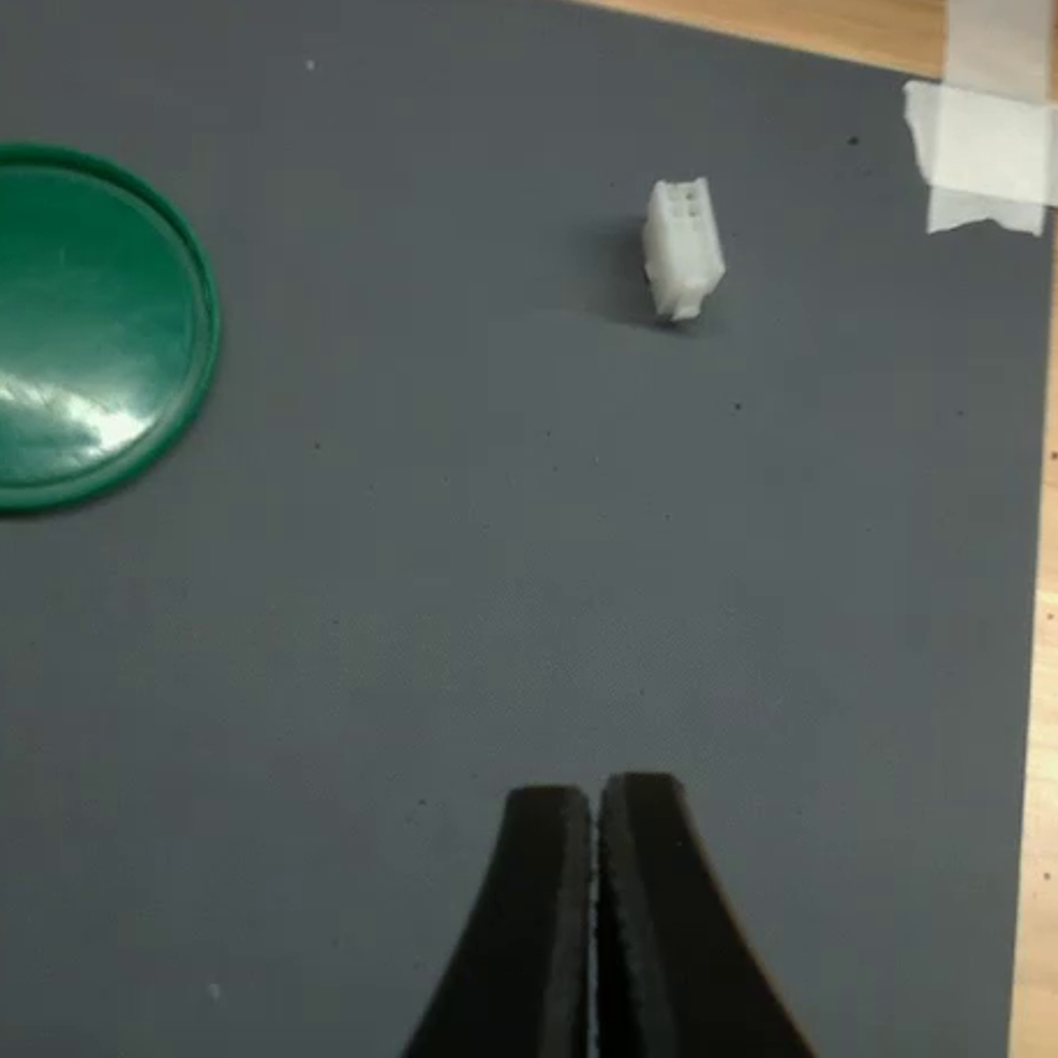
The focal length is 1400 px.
Query: In which direction, rightward or leftward from the camera, would a sideways sweep of the white terminal bring it into contact with the green lid?
Result: leftward
Query: Suppose a fan blew on the green lid from the side that faces away from the centre of the picture. Which way would it get pushed, left or right?
Result: right
Query: Would a positive result for the width of the white terminal minus the width of the green lid indicate a calculation mistake?
Result: yes
Query: Suppose a gap were cut just big enough for the green lid to drop through. Could the white terminal be dropped through it?
Result: yes
